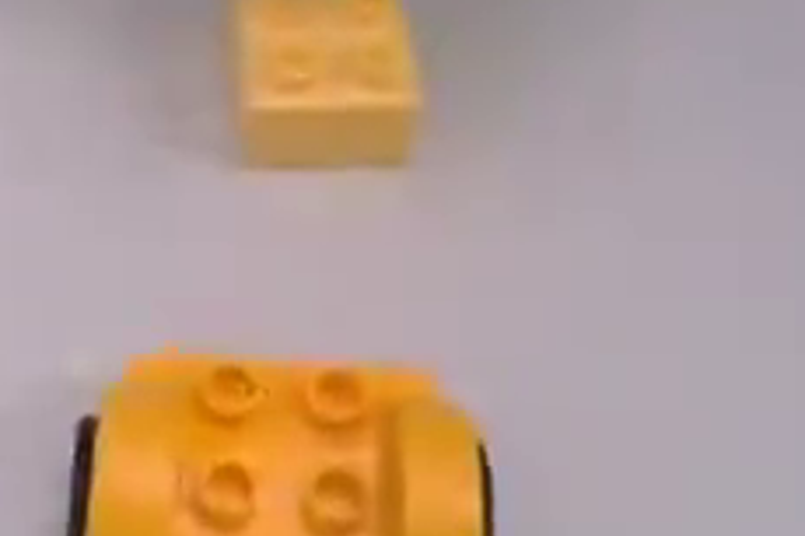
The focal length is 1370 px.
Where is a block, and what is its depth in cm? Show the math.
Position in the image: (330, 71)
Opposite edges: (229, 66), (418, 66)
Size in pixels = 418 − 229 = 189 px
Physical size ≈ 3.6 cm
Distance from the camera = focal length × physical size ÷ size in pixels = 1370 × 3.6 ÷ 189 = 26.1 cm
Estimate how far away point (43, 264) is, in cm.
24.6
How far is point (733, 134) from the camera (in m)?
0.281
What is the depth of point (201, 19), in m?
0.289
